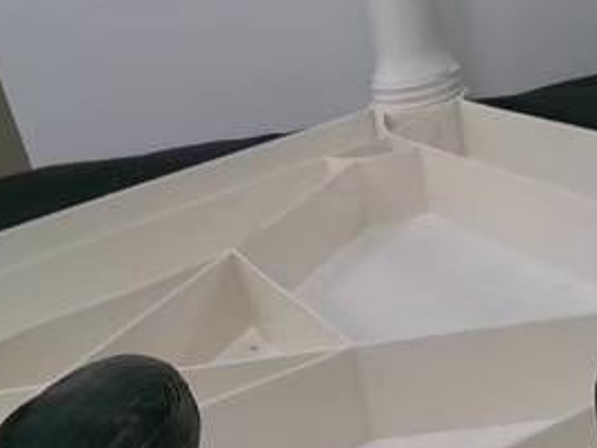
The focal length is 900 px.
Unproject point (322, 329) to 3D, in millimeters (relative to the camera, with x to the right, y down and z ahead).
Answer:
(8, 33, 280)

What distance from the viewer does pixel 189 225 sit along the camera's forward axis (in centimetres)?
42.6

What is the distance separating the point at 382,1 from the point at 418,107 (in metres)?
0.07

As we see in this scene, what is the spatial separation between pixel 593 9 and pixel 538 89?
54 mm

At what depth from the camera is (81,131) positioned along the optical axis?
0.63m

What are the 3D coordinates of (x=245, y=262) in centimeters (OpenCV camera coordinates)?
(-2.1, 1.6, 35.6)

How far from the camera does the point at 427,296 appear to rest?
1.149ft

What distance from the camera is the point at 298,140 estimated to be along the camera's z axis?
1.593 ft

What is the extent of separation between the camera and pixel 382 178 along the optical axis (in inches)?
17.15

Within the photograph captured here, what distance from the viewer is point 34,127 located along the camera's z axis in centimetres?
63.4

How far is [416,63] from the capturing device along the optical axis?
1.780 ft

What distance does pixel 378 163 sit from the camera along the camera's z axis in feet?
1.44

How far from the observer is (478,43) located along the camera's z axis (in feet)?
1.77

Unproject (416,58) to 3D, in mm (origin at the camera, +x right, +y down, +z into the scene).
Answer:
(71, -99, 542)

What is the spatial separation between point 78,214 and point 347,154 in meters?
0.14

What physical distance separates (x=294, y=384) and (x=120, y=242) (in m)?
0.19
